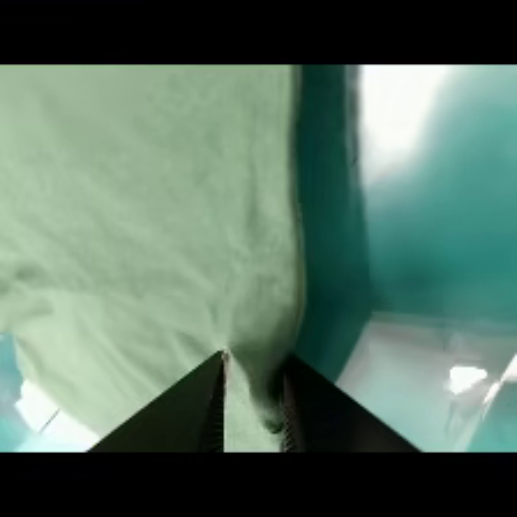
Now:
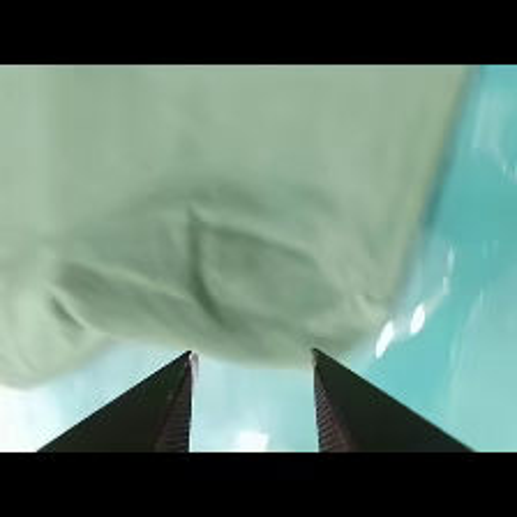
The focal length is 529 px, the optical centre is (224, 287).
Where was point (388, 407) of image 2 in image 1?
on the gripper
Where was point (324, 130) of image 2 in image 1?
out of view
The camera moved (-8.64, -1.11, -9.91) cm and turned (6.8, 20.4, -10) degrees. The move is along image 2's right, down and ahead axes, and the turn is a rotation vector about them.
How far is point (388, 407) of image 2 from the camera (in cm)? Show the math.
In image 1: it moves with the camera, so can't triangulate
Depth ≈ 12.2 cm
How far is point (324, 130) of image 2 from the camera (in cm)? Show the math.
In image 1: out of view, so can't triangulate
Depth ≈ 22.1 cm
